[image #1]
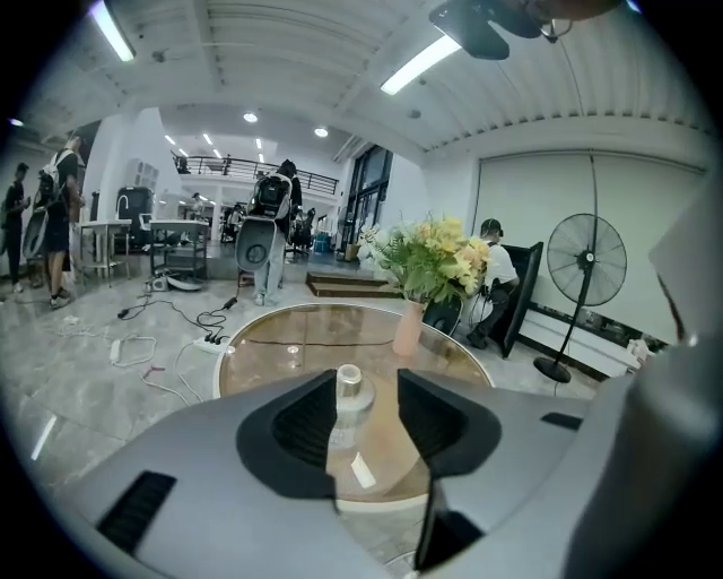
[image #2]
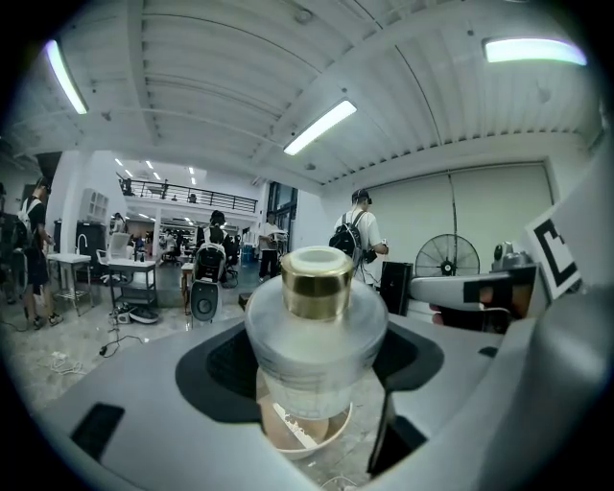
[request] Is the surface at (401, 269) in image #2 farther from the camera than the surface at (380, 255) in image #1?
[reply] Yep.
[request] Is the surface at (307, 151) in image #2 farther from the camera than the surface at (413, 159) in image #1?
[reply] Nope.
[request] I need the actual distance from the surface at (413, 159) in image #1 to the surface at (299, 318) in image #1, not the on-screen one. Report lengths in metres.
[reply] 3.65 metres.
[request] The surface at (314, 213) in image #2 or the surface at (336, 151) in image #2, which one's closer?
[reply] The surface at (336, 151) in image #2.
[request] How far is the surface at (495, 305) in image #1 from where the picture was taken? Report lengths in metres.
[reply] 1.30 metres.
